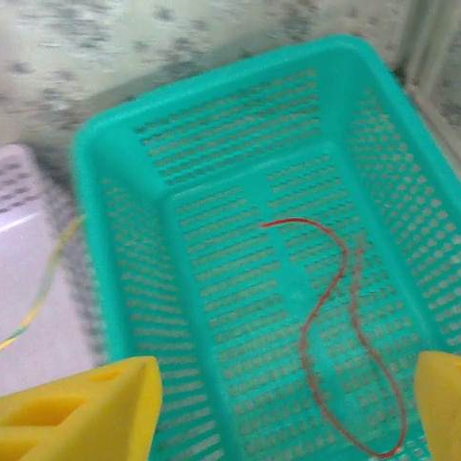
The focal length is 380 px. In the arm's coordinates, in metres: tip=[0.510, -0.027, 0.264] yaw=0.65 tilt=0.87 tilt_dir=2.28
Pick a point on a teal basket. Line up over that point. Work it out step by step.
Teal basket: at (220, 87)
Where the gripper would land: (309, 392)
Gap right in the image ~ -0.062 m
Gap up in the image ~ 0.234 m
Image right, in the arm's axes = (cos(yaw), sin(yaw)) = (cos(0.65), sin(0.65)) = (0.796, 0.605)
Image up, in the arm's axes = (-sin(yaw), cos(yaw)) = (-0.605, 0.796)
Move = gap right * image right + gap up * image up = -0.062 * (0.796, 0.605) + 0.234 * (-0.605, 0.796) = (-0.191, 0.149) m
Goal = tip + move = (0.510, -0.027) + (-0.191, 0.149) = (0.319, 0.122) m
Length of the move = sqrt((-0.191)**2 + 0.149**2) = 0.242 m
Lined up before the move (within 0.02 m)? 0.242 >= 0.02, so no
